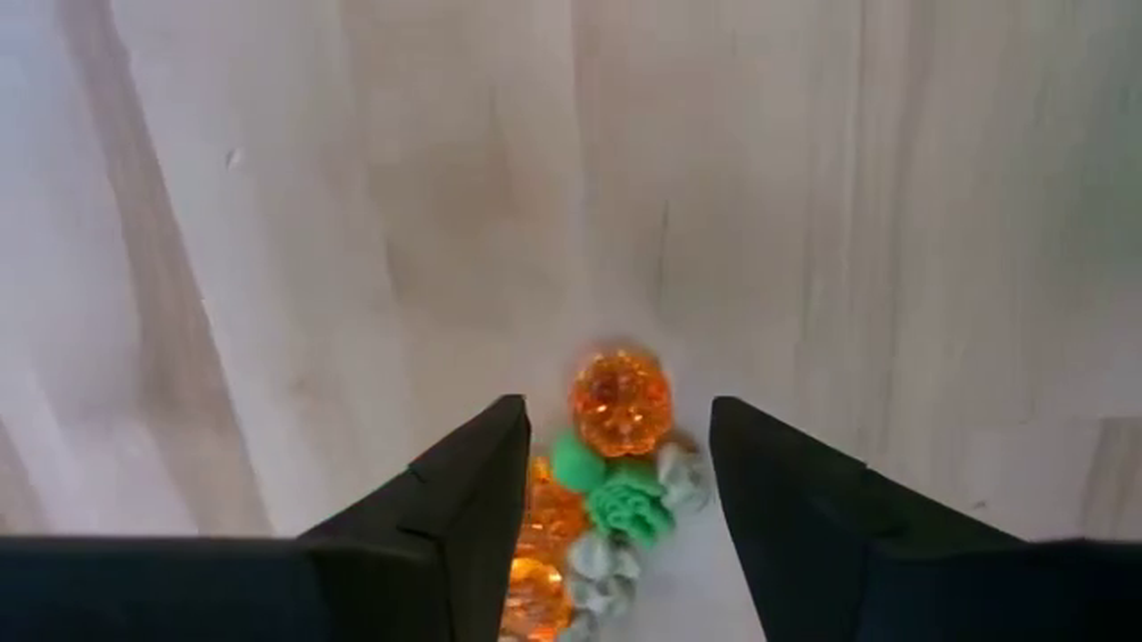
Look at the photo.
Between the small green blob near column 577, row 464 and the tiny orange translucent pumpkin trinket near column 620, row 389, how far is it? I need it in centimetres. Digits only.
2.1
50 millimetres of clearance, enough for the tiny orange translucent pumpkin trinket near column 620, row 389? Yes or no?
Yes.
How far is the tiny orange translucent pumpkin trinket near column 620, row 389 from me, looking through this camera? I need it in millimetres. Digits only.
134
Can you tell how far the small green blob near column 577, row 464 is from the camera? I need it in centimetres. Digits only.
13.8
